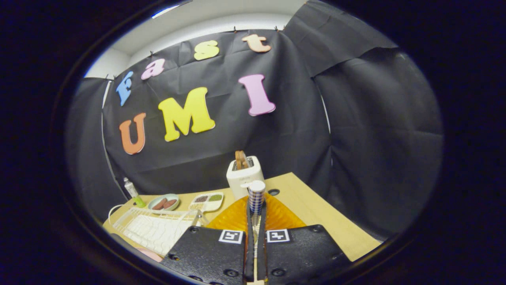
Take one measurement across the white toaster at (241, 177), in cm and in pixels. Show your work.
Physical span ≈ 12.2 cm
Opposite edges: (228, 182), (262, 170)
Span in the image = sqrt((262 - 228)^2 + (182 - 170)^2) = 36 px
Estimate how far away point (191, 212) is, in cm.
32.4
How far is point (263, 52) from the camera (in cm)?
65.9
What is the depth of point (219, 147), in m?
0.716
